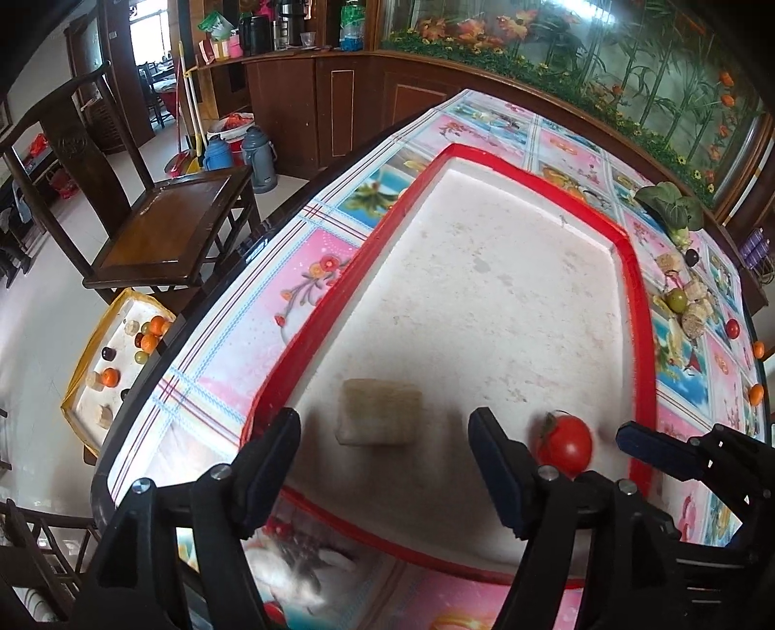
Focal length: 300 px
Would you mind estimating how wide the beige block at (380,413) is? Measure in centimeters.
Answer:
3.4
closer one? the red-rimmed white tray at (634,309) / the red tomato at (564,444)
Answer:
red tomato
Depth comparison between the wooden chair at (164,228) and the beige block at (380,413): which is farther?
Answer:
wooden chair
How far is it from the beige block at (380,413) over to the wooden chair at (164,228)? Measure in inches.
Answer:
29.4
